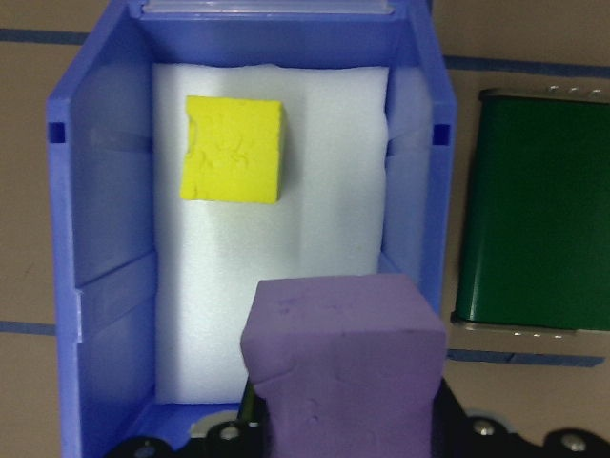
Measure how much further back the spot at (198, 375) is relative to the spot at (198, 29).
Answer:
approx. 5.1 cm
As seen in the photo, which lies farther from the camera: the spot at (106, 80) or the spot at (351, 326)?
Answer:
the spot at (106, 80)
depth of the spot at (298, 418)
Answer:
approx. 13.1 cm
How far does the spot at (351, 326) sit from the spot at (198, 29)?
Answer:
approx. 23.5 cm
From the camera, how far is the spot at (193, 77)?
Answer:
approx. 31.5 cm
